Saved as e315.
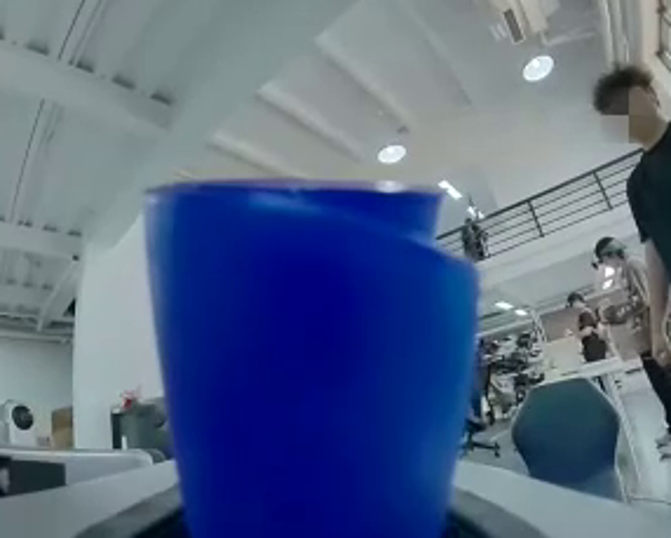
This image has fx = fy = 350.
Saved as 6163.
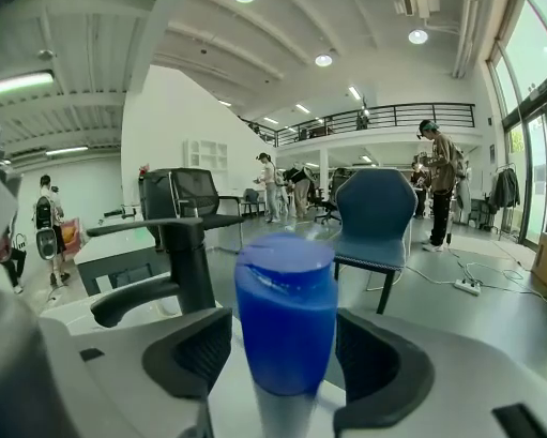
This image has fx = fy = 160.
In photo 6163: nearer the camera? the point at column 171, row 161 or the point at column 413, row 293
I'd say the point at column 413, row 293.
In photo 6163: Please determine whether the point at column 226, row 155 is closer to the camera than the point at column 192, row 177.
no
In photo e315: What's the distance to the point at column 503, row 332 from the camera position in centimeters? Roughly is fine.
The depth is 610 centimetres.
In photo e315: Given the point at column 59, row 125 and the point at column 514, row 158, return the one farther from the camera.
The point at column 514, row 158, by depth.
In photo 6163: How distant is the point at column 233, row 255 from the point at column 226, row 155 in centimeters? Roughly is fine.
294 centimetres or so.
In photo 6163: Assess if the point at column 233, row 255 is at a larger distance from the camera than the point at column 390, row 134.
no
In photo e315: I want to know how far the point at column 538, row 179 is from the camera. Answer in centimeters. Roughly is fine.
Approximately 602 centimetres.
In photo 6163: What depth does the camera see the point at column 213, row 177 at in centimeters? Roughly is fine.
369 centimetres, roughly.
